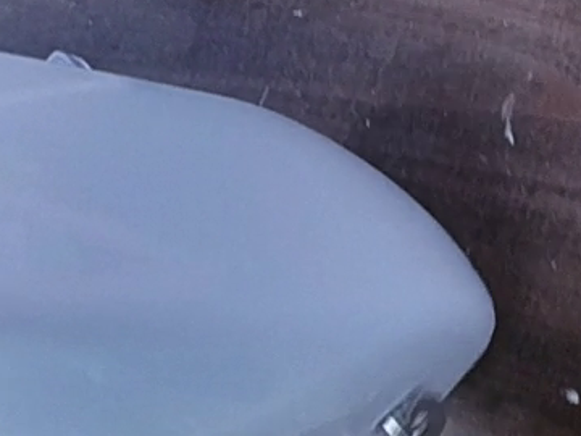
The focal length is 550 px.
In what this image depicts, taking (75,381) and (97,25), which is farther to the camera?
(97,25)

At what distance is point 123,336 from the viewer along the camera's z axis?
6.5 cm

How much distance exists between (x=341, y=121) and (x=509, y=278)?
3.14 inches

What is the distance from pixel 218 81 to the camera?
0.222 m

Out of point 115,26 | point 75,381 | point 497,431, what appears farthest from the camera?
point 115,26

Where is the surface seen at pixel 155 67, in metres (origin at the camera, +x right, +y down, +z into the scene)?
(-0.062, -0.070, 0.241)

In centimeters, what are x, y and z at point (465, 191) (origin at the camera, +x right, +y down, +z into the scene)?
(5.5, -0.8, 16.6)

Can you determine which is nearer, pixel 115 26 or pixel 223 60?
pixel 223 60

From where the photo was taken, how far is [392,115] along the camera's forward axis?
0.183 metres

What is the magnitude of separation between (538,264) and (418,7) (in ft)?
0.333

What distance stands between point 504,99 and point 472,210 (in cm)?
3.9

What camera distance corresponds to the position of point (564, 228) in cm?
15.0

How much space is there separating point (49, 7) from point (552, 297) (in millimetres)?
316

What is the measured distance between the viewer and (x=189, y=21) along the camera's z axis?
0.239 m

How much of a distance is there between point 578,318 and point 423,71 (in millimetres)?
96

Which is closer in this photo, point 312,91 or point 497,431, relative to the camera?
point 497,431

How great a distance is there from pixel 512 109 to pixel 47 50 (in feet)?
0.839

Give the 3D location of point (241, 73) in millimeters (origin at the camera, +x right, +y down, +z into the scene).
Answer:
(-20, -59, 217)

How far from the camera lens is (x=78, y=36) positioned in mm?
278

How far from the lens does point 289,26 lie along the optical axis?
0.695ft

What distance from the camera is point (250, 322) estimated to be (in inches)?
3.04

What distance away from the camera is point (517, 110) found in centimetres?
16.4

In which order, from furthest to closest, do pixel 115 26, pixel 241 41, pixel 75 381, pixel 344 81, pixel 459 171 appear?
pixel 115 26, pixel 241 41, pixel 344 81, pixel 459 171, pixel 75 381
